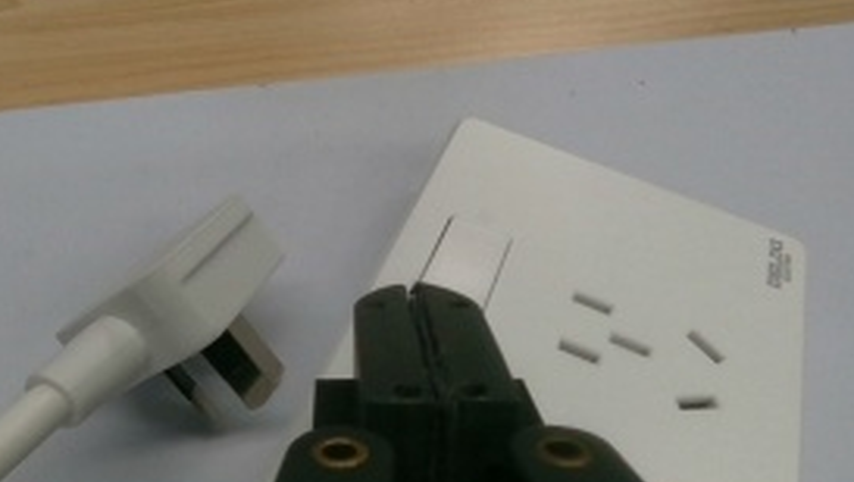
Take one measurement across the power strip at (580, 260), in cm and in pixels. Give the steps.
Physical span: about 9.0 cm
Edge pixels: (444, 154), (799, 431)
Span in the image = sqrt((799 - 444)^2 + (431 - 154)^2) = 450 px
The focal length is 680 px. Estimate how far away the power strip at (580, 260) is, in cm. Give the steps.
Distance from the camera = focal length * physical span / span in the image = 680 * 9.0 / 450 = 13.6 cm
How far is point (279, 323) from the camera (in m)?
0.155
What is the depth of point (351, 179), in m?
0.184
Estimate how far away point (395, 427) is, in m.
0.076
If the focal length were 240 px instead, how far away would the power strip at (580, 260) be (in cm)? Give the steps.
Distance from the camera = focal length * physical span / span in the image = 240 * 9.0 / 450 = 4.8 cm
